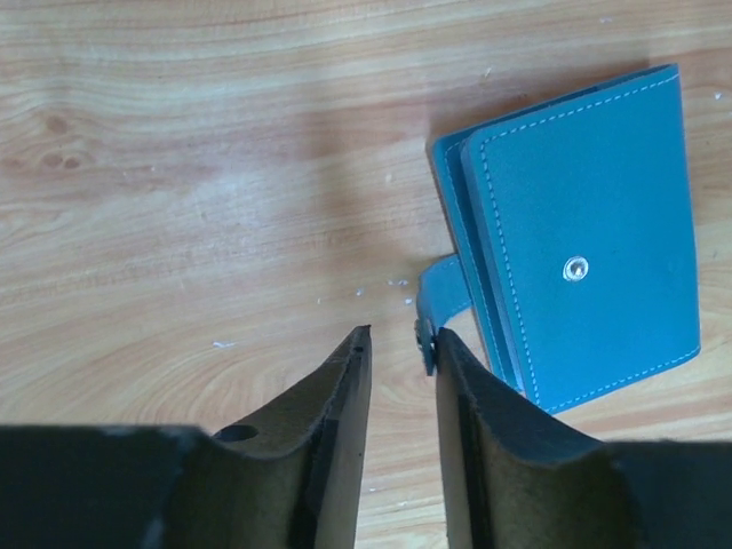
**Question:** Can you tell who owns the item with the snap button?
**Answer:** No, I can't tell from the photo.

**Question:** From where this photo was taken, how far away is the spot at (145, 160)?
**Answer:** Roughly 15.9 centimeters

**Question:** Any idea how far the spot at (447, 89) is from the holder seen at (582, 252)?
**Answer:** Roughly 6.7 centimeters

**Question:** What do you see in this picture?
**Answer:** A blue wallet-like item with stitched edges, a metal snap and a small strap lies on a light wood-grain surface, with two dark gripper fingers in front of it.

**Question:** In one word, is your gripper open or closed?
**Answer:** Open

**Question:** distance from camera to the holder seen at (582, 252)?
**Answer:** Roughly 15.4 centimeters

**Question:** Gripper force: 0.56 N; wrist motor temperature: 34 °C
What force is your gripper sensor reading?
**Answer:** 0.56 N

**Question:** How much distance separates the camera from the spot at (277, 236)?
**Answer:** Roughly 16.9 centimeters

